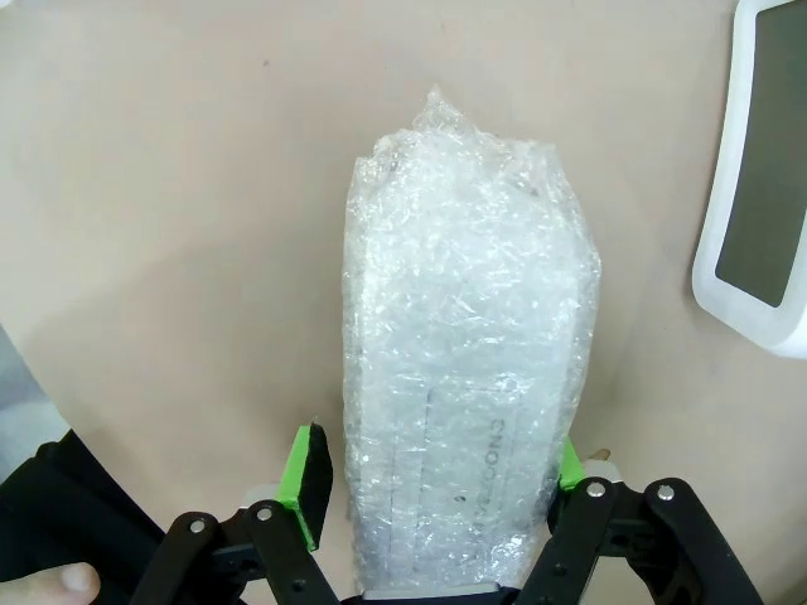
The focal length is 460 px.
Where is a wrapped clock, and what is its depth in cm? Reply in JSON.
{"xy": [467, 328], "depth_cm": 9.3}
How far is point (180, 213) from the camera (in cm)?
17.2
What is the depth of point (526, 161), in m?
0.090
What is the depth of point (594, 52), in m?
0.140
